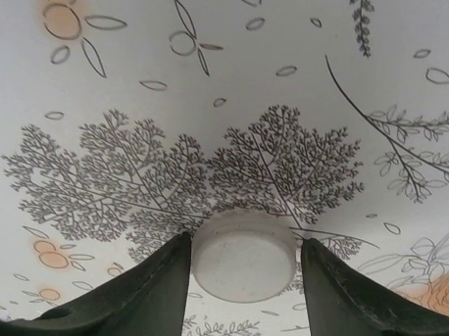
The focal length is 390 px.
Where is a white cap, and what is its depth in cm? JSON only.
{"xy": [242, 250], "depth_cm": 13.8}
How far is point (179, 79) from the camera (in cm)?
11.0
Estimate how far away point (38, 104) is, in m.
0.115
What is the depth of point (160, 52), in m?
0.105
